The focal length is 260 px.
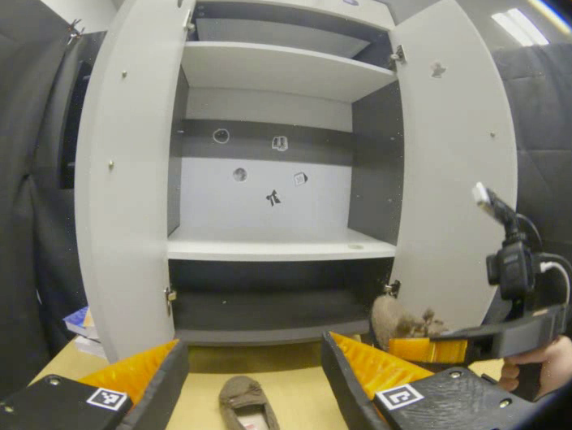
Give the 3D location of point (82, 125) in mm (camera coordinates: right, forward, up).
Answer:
(-143, 133, 74)

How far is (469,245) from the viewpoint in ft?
1.104

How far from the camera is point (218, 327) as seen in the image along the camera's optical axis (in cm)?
48.0

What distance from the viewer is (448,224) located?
388 millimetres

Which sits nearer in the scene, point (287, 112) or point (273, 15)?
point (273, 15)

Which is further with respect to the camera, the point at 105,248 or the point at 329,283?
the point at 329,283

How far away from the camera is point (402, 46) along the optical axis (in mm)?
432

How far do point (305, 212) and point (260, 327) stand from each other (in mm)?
379

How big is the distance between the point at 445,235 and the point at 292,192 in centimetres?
43.4

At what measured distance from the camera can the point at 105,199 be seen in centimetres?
17.2

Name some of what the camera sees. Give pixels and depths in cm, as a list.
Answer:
- pale shoe cabinet [279, 69]: 52.1 cm

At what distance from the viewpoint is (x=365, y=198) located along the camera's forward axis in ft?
2.189

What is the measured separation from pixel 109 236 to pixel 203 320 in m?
0.395

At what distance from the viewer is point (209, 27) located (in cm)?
48.5

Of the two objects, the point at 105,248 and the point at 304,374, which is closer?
the point at 105,248

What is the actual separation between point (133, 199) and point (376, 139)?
577 mm

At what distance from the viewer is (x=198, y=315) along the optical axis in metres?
0.514

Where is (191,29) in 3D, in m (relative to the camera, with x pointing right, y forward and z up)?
(-0.176, 0.378, 0.437)
